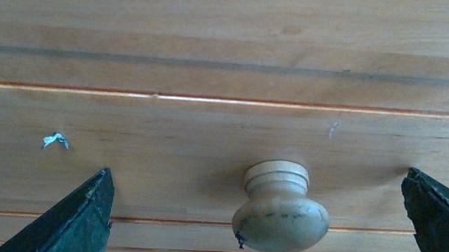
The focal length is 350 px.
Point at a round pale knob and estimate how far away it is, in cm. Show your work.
Pixel: (280, 210)
Opposite edges: (241, 206), (322, 206)
Apparent size = 322 − 241 = 81 px
Actual size ≈ 2.0 cm
Distance from the camera = focal length × actual size ÷ apparent size = 350 × 2.0 ÷ 81 = 8.6 cm
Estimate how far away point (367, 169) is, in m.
0.101
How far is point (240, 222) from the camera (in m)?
0.091
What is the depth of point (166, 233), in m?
0.139
